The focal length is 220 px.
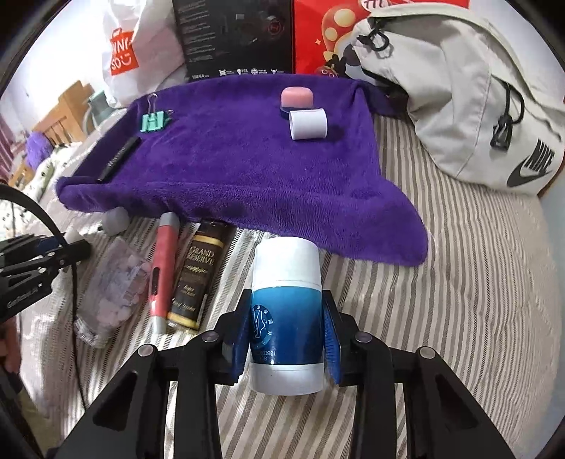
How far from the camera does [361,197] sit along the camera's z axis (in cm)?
11.8

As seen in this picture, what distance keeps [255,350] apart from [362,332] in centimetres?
4.8

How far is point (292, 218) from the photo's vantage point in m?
0.127

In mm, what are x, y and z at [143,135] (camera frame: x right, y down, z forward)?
(-199, -145, 226)

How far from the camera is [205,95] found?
0.241 metres

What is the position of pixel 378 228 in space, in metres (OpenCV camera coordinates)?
(0.052, -0.007, 0.117)

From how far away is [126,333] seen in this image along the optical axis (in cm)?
11.5

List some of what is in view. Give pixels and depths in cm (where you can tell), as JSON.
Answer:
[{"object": "pink pen", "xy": [163, 268], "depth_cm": 12.7}, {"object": "grey backpack", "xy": [459, 95]}, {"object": "dark bar", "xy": [200, 279], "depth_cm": 12.5}]

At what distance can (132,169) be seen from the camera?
7.57 inches

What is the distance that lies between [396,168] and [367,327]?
0.481 ft

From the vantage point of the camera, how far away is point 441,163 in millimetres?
174

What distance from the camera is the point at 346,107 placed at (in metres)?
0.207

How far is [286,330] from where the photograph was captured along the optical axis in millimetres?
88

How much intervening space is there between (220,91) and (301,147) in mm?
165

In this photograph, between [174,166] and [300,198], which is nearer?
[300,198]

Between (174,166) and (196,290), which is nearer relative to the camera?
(196,290)

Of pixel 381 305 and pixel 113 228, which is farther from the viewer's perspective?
pixel 113 228

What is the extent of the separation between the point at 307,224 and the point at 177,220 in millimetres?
96
